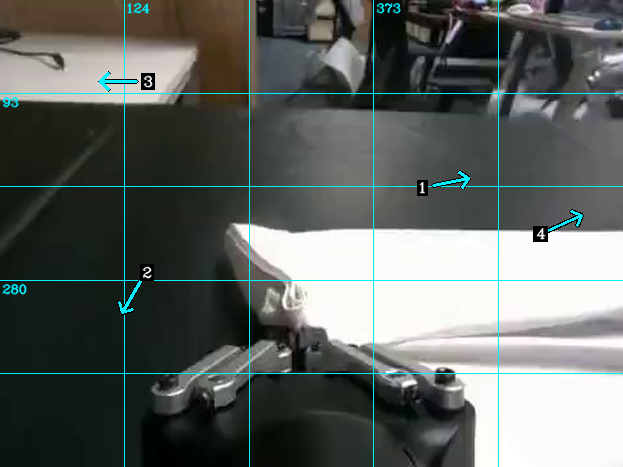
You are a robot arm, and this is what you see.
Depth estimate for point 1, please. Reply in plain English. It's 39.5 centimetres away.
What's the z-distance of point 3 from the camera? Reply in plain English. 62.0 centimetres or so.
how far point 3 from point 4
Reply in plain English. Estimated: 64.2 centimetres.
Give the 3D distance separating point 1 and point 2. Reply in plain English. Best guess: 31.4 centimetres.
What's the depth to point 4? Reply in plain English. That's 34.8 centimetres.
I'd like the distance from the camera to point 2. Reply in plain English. Point 2 sits about 22.9 centimetres away.
